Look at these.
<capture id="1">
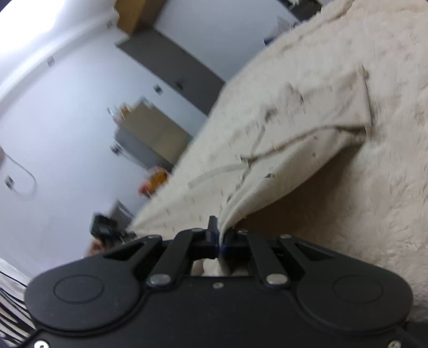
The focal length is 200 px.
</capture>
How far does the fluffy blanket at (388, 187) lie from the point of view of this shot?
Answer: 0.20 metres
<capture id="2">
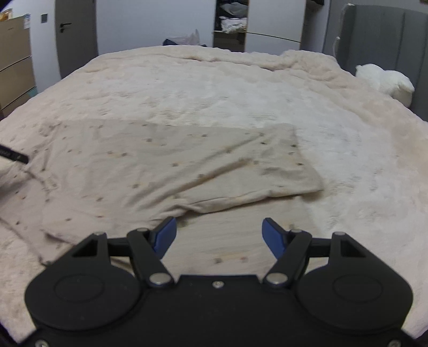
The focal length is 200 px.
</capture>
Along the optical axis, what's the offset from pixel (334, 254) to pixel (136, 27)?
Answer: 1.56 metres
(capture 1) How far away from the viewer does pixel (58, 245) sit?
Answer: 1.49 metres
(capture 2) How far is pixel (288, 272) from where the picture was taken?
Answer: 0.06 metres
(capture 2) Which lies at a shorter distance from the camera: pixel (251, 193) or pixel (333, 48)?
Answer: Pixel (251, 193)
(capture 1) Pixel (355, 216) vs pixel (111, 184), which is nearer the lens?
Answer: Pixel (355, 216)
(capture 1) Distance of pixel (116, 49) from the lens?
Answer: 2.02 metres
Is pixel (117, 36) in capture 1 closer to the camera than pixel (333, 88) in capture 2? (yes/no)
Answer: No
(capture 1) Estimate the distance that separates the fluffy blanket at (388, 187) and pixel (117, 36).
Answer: 3.23 metres
